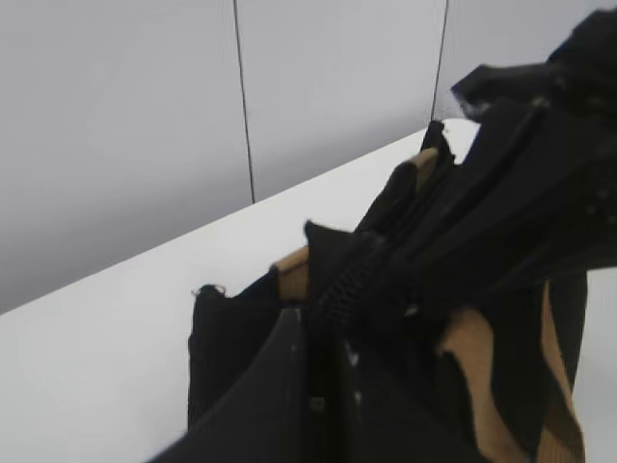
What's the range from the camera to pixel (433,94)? That's 84.7cm.
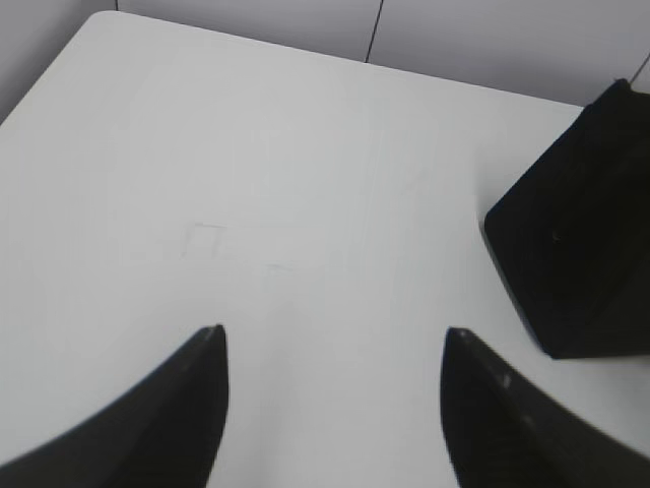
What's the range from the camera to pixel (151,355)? That's 32.6cm.
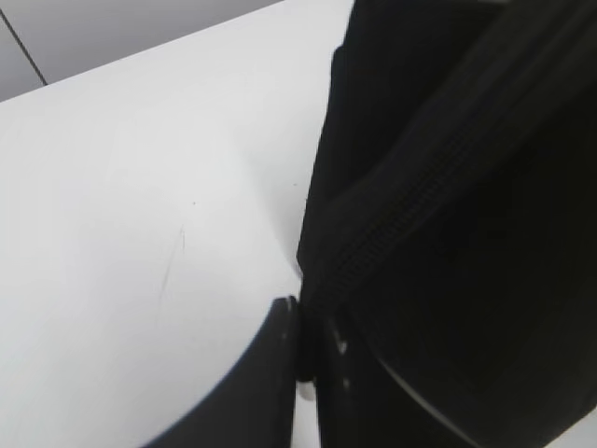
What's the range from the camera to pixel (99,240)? That's 25.9cm.
